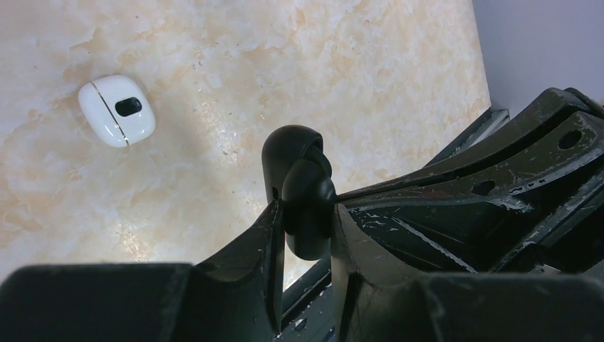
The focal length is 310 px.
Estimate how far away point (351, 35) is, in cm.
40.9
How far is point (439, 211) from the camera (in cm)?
14.5
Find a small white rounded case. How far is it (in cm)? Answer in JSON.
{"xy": [114, 103], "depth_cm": 23.3}
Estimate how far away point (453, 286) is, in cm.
3.4
